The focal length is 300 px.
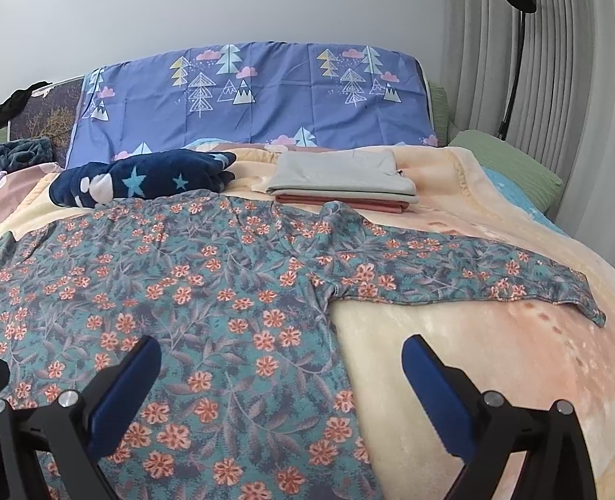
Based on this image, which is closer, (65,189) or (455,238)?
(455,238)

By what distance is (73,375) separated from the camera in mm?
166

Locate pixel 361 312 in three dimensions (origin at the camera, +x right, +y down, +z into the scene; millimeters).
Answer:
(49, 56, 256)

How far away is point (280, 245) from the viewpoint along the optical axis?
0.329m

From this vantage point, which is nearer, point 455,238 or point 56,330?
point 56,330

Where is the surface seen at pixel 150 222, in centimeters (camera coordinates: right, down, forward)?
(-21.8, -4.0, 36.7)

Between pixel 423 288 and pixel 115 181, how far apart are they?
519 mm

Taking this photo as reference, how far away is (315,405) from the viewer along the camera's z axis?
0.184 m

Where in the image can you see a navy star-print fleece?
(147, 179)

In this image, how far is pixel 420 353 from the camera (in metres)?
0.100

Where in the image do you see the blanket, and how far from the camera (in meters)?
(495, 365), 0.207 meters

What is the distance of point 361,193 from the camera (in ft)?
1.381

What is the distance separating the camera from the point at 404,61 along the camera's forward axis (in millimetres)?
1081

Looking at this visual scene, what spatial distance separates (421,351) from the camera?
10.0 centimetres

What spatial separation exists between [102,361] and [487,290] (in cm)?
36.5

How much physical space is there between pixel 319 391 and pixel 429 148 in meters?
0.708

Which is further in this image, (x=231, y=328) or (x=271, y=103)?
(x=271, y=103)

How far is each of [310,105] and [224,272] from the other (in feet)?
3.130

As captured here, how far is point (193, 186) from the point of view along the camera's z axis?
17.70 inches
